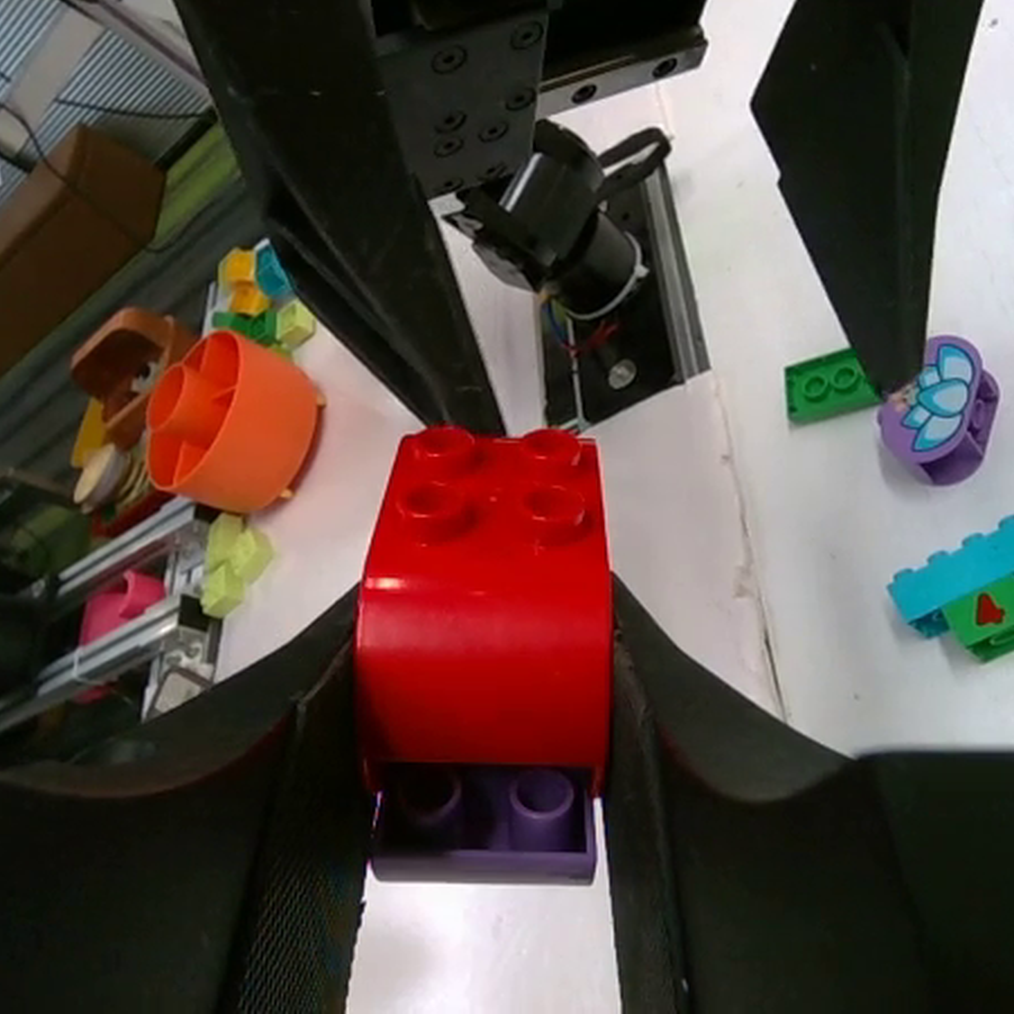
**Working up from the photo's lower edge, would the green brick located at <830, 385> be met sooner than the glossy red plastic two-by-two brick located at <484, 608>?**
No

**Counting items across the picture from one side, which side, left or right, should you count from for the glossy red plastic two-by-two brick located at <484, 608> to be counted after the green brick located at <830, 385>?**
Right

**If a depth image from this camera shows near things brighter, would the green brick located at <830, 385> appear brighter than the glossy red plastic two-by-two brick located at <484, 608>?**
No

**To place a cup beside the glossy red plastic two-by-two brick located at <484, 608> on the side away from the green brick located at <830, 385>, should it go left or right of the glossy red plastic two-by-two brick located at <484, 608> in the image?**
Left

**With y measured downward from the top of the image, whose center has the lower y number, the glossy red plastic two-by-two brick located at <484, 608> or the green brick located at <830, 385>?**
The green brick

